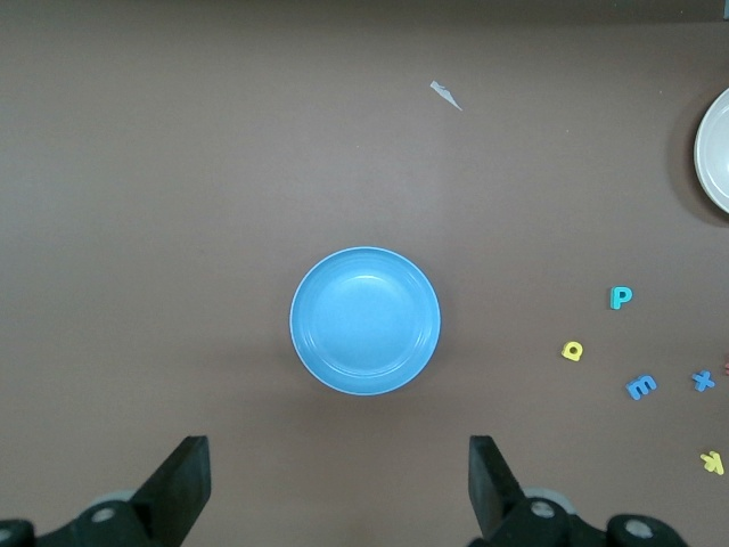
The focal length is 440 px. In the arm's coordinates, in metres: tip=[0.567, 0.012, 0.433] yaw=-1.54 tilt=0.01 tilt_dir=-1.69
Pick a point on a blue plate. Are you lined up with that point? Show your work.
Blue plate: pixel (366, 312)
Spot straight below the gripper: (357, 296)
Offset right in the picture ≈ 0.010 m
Offset up in the picture ≈ -0.022 m
Picture right, in the arm's axes = (cos(yaw), sin(yaw)) = (cos(-1.54), sin(-1.54)) = (0.031, -1.000)
Picture up, in the arm's axes = (-sin(yaw), cos(yaw)) = (1.000, 0.031)
Move = offset right · picture right + offset up · picture up = 0.010 · (0.031, -1.000) + (-0.022) · (1.000, 0.031) = (-0.022, -0.011) m
New position = tip + move = (0.567, 0.012) + (-0.022, -0.011) = (0.545, 0.001) m
Length of the move = √((-0.022)² + (-0.011)²) = 0.025 m
Lined up (within 0.02 m)? 0.025 ≥ 0.02, so no
